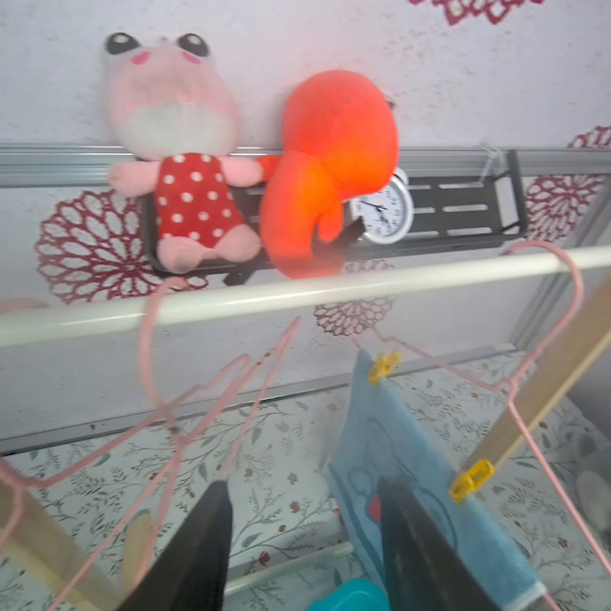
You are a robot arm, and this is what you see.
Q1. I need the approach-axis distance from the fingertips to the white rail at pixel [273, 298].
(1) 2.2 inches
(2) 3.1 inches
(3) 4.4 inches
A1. 2

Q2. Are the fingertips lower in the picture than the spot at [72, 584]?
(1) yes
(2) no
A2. 2

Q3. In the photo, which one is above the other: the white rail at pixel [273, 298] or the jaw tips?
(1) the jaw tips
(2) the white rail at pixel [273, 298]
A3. 2

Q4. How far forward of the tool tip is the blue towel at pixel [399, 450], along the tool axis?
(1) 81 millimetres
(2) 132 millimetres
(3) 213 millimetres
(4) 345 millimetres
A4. 3

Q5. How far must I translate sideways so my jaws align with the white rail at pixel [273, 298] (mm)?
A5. 19 millimetres to the left

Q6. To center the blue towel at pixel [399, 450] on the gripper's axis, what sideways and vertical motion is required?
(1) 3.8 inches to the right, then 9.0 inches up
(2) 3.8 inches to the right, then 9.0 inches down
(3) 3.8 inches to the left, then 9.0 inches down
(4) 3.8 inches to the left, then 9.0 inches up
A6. 2

